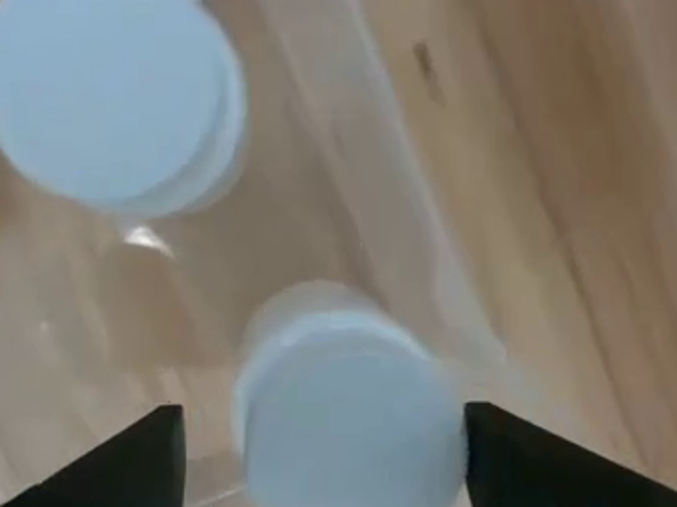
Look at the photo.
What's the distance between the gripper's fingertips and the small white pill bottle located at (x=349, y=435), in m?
0.007 m in a straight line.
